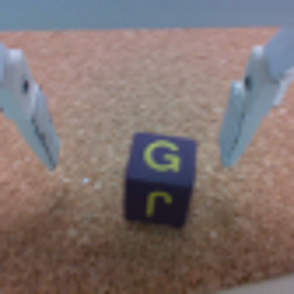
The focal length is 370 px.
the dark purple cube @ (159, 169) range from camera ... 18.1 centimetres
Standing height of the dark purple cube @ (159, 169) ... 3.7 centimetres
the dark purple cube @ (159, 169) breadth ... 3.4 centimetres
